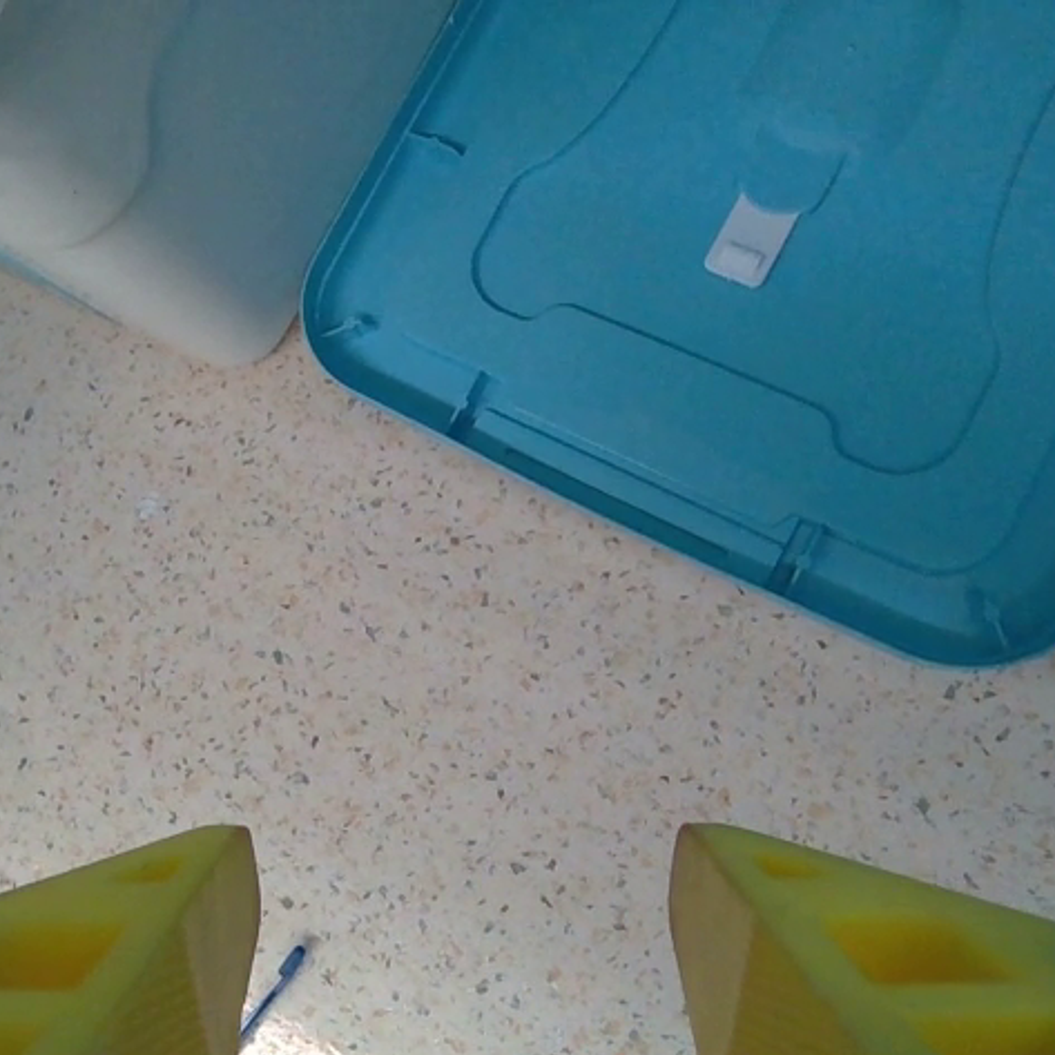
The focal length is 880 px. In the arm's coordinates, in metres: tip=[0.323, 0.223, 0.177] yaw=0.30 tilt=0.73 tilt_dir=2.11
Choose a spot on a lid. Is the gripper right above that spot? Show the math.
Lid: pixel (737, 400)
Going straight down, the gripper lands at: (577, 803)
Error right in the picture ≈ 0.052 m
Error up in the picture ≈ 0.114 m
Picture right, in the arm's axes = (cos(yaw), sin(yaw)) = (cos(0.30), sin(0.30)) = (0.955, 0.296)
Picture up, in the arm's axes = (-sin(yaw), cos(yaw)) = (-0.296, 0.955)
Move = error right × picture right + error up × picture up = 0.052 × (0.955, 0.296) + 0.114 × (-0.296, 0.955) = (0.016, 0.124) m
Target = tip + move = (0.323, 0.223) + (0.016, 0.124) = (0.339, 0.347) m
Distance to move = √(0.016² + 0.124²) = 0.125 m
Lined up (within 0.02 m)? 0.125 ≥ 0.02, so no
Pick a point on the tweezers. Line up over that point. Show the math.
Tweezers: pixel (284, 980)
Going straight down, the gripper lands at: (577, 803)
Error right in the picture ≈ -0.088 m
Error up in the picture ≈ -0.051 m
Picture right, in the arm's axes = (cos(yaw), sin(yaw)) = (cos(0.30), sin(0.30)) = (0.955, 0.296)
Picture up, in the arm's axes = (-sin(yaw), cos(yaw)) = (-0.296, 0.955)
Move = error right × picture right + error up × picture up = -0.088 × (0.955, 0.296) + (-0.051) × (-0.296, 0.955) = (-0.069, -0.075) m
Target = tip + move = (0.323, 0.223) + (-0.069, -0.075) = (0.254, 0.148) m
Distance to move = √((-0.069)² + (-0.075)²) = 0.102 m
Lined up already (within 0.02 m)? 0.102 ≥ 0.02, so no
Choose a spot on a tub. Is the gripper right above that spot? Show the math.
Tub: pixel (134, 157)
Going straight down, the gripper lands at: (577, 803)
Error right in the picture ≈ -0.078 m
Error up in the picture ≈ 0.134 m
Picture right, in the arm's axes = (cos(yaw), sin(yaw)) = (cos(0.30), sin(0.30)) = (0.955, 0.296)
Picture up, in the arm's axes = (-sin(yaw), cos(yaw)) = (-0.296, 0.955)
Move = error right × picture right + error up × picture up = -0.078 × (0.955, 0.296) + 0.134 × (-0.296, 0.955) = (-0.114, 0.105) m
Target = tip + move = (0.323, 0.223) + (-0.114, 0.105) = (0.209, 0.328) m
Distance to move = √((-0.114)² + 0.105²) = 0.155 m
Lined up (within 0.02 m)? 0.155 ≥ 0.02, so no
